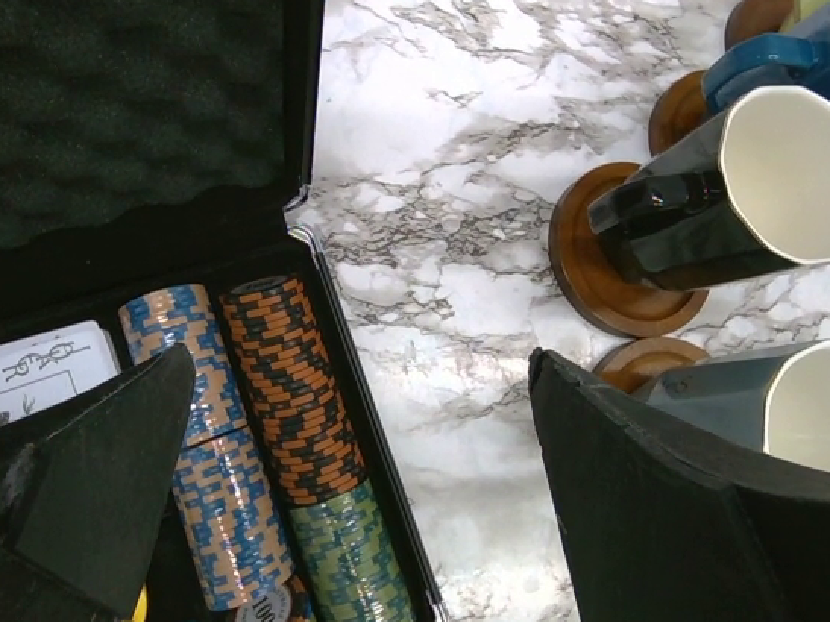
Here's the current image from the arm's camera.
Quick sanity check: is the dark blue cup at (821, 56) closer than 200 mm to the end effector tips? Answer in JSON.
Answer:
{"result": false}
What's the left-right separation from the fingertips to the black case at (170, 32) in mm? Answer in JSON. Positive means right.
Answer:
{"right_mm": -61}
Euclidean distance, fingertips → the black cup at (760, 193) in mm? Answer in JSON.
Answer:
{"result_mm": 211}
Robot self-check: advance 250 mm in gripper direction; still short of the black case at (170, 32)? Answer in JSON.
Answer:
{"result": false}
